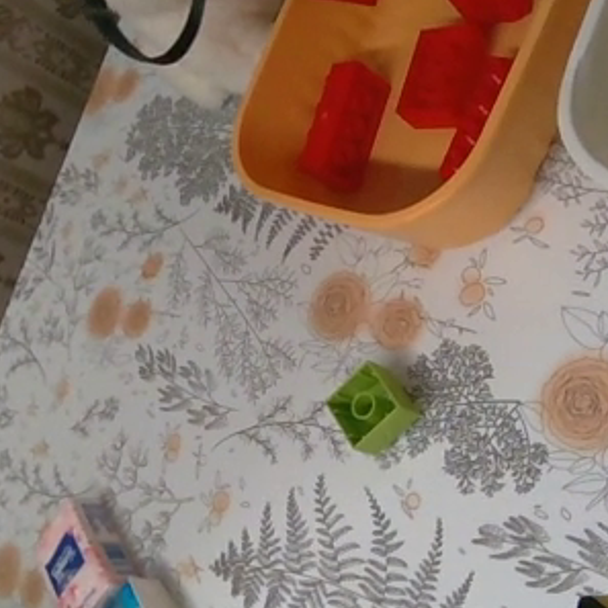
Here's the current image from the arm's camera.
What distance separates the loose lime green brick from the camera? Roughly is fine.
Approximately 15 inches

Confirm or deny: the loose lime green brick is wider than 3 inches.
No

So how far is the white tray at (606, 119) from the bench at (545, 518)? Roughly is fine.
Approximately 6 inches

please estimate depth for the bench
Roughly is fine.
Approximately 13 inches

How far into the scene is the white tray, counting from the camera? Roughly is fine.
Approximately 12 inches

